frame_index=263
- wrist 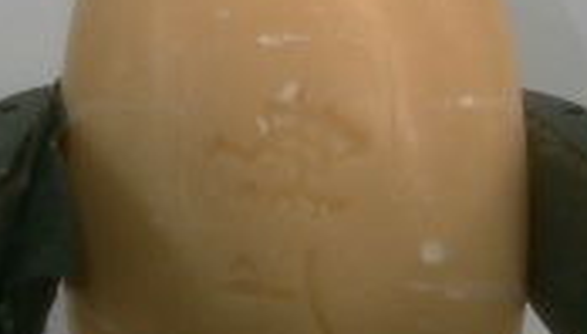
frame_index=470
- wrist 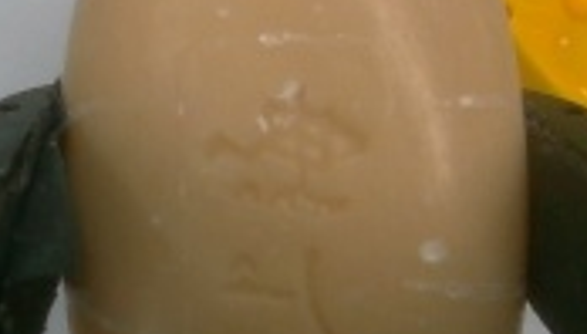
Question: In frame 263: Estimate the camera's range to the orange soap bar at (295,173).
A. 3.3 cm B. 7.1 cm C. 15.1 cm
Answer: B. 7.1 cm

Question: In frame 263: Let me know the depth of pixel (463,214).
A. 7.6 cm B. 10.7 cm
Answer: A. 7.6 cm

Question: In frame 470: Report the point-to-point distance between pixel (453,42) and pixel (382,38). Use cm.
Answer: 0.8 cm

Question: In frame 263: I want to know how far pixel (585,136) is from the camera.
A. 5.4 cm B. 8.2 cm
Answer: B. 8.2 cm

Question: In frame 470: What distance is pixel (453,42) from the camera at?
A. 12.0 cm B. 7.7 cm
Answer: B. 7.7 cm

